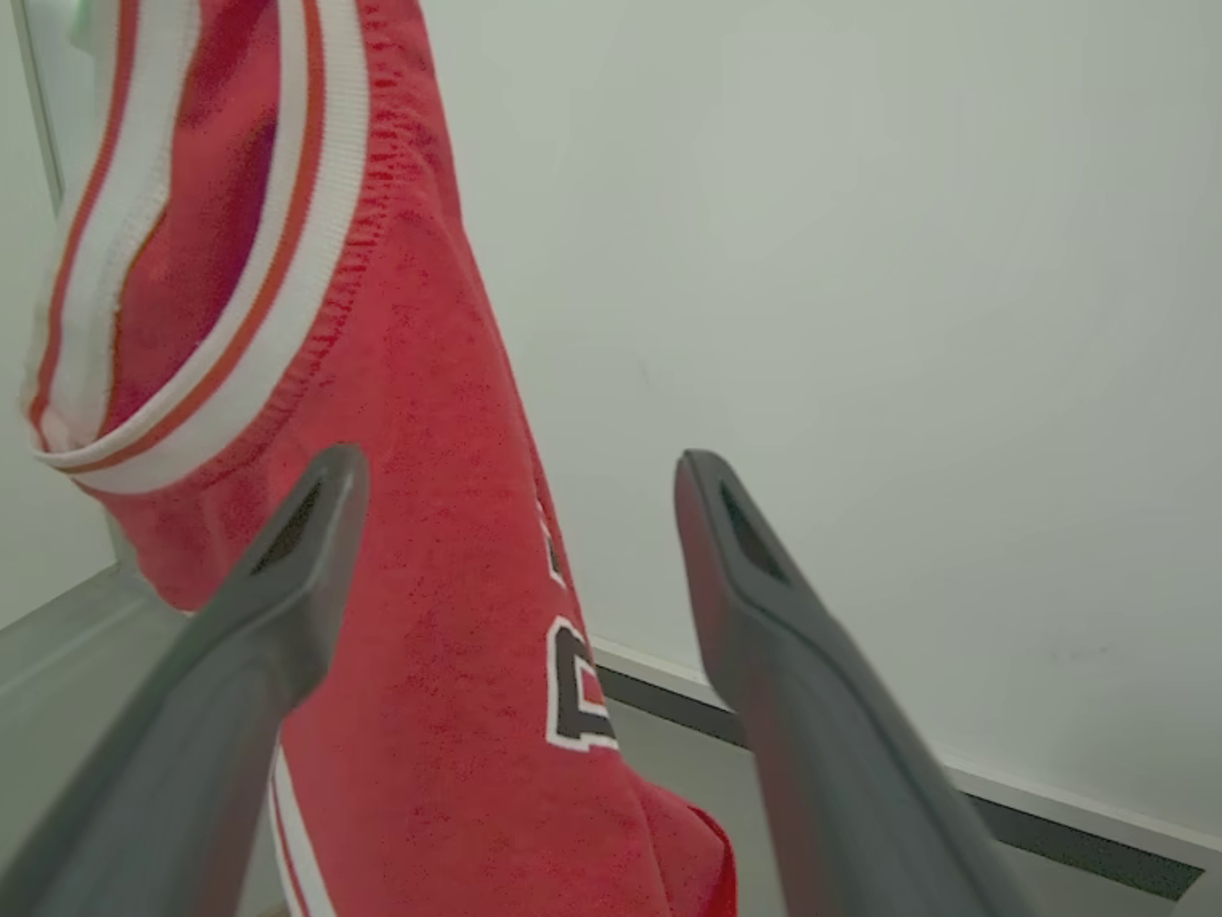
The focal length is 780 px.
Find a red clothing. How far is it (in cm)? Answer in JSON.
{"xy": [265, 315], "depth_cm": 14.0}
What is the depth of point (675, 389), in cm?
67.4
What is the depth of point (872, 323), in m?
0.573
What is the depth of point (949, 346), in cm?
55.1
